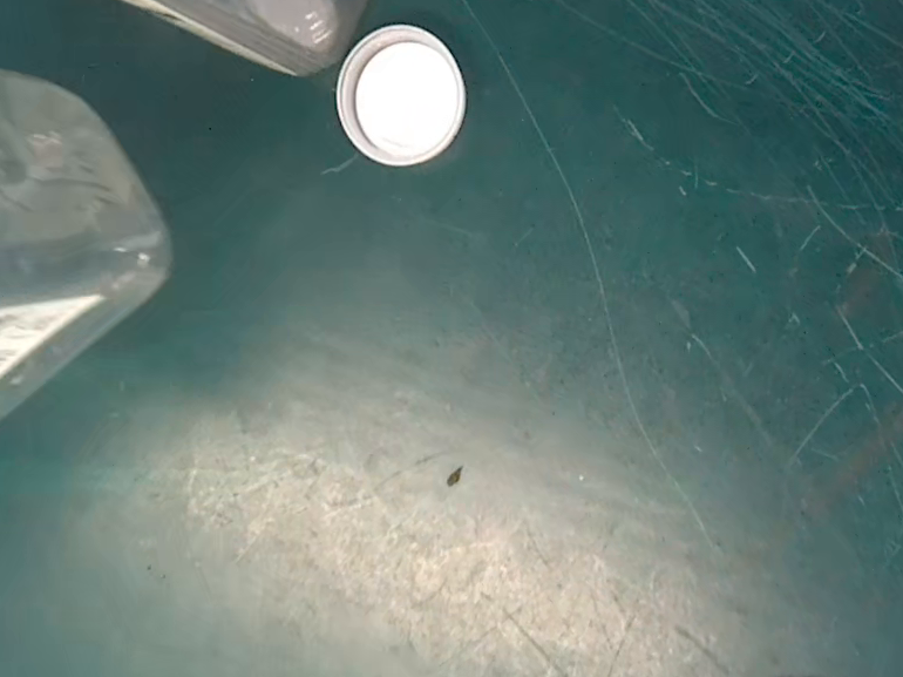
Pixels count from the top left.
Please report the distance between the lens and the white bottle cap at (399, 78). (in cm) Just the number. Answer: 26.5
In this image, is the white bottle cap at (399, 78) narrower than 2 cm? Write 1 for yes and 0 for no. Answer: 0
